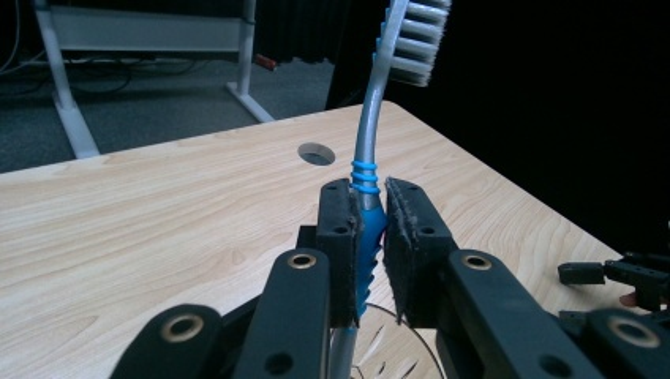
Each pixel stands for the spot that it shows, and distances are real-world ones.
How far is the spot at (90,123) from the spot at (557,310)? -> About 157.1 cm.
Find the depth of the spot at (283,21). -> That's 209.0 cm.
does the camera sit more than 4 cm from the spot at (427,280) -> yes
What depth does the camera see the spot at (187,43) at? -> It's roughly 148.2 cm from the lens.
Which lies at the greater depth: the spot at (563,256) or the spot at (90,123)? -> Farther: the spot at (90,123)
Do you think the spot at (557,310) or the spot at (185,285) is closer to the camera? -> The spot at (185,285) is closer to the camera.
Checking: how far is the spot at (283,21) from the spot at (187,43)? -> About 79.7 cm apart.
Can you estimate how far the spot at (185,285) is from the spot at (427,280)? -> I'd say 23.7 cm.
